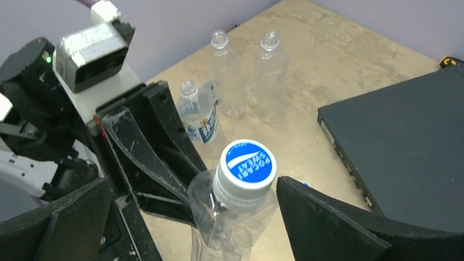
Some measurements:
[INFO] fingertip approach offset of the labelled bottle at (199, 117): 28.4 centimeters
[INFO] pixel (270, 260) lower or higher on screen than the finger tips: lower
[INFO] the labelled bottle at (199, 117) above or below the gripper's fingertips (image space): above
